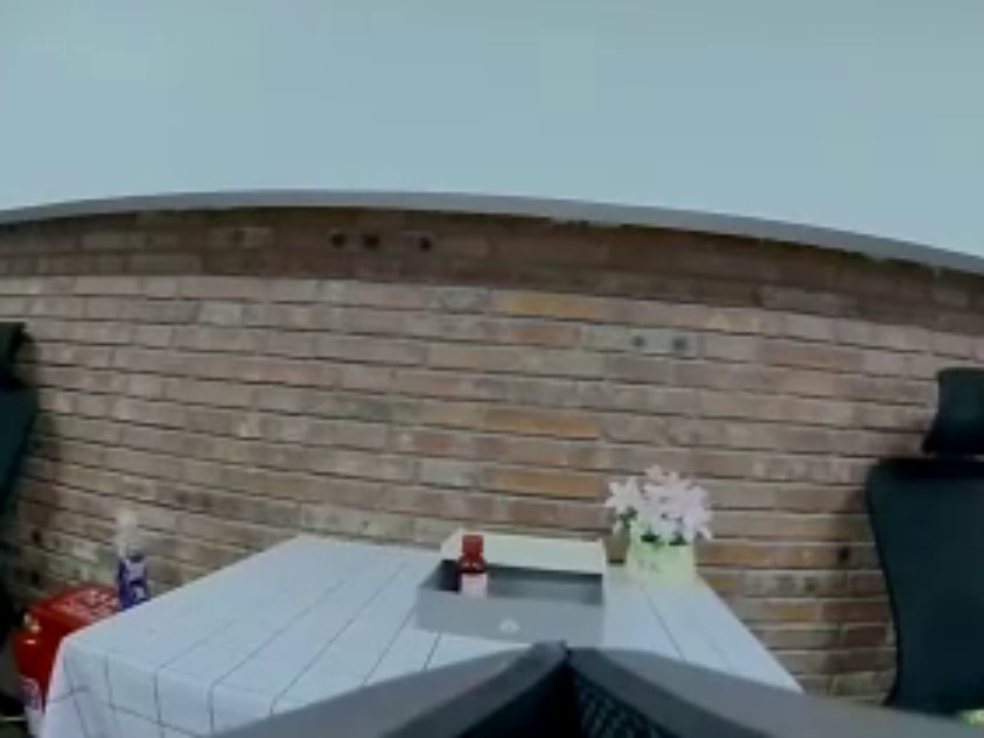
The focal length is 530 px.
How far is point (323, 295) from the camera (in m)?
1.05
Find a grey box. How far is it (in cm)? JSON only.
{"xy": [534, 606], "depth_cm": 61.7}
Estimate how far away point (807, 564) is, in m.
1.01
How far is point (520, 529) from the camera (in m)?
1.02
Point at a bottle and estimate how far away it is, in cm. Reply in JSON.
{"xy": [131, 575], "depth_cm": 89.8}
